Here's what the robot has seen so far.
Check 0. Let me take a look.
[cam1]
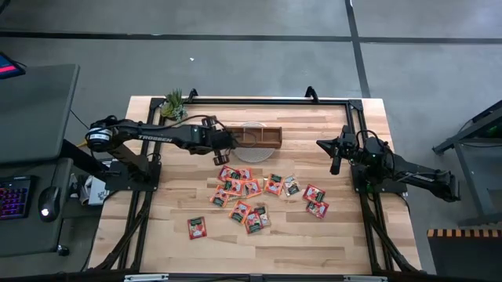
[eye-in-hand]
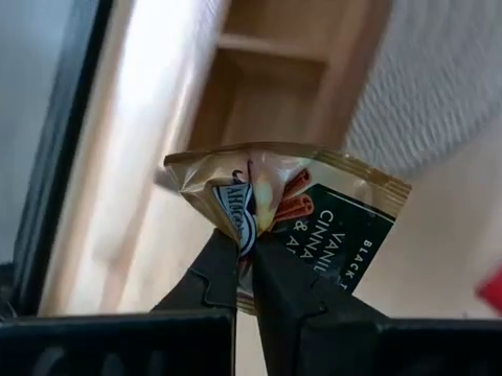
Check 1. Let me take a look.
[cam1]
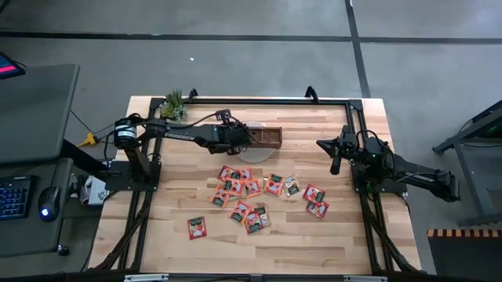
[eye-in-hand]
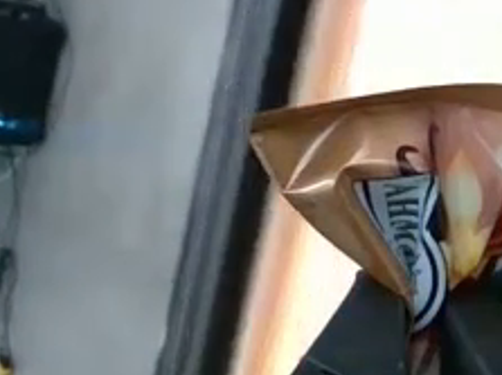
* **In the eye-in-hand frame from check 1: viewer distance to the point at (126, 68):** 231 centimetres
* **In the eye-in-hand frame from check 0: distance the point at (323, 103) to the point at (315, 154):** 6 centimetres
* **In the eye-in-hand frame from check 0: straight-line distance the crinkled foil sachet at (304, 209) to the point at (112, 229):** 22 centimetres
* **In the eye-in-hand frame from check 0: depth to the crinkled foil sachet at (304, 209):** 10 centimetres
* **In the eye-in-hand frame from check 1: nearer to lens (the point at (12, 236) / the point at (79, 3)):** The point at (79, 3)
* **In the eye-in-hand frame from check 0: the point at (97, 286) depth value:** 28 centimetres
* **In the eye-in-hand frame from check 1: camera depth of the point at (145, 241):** 220 centimetres
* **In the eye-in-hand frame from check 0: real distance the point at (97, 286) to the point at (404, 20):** 29 centimetres
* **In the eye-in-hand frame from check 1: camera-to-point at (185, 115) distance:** 203 centimetres
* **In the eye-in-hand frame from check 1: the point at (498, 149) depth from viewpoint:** 10 centimetres
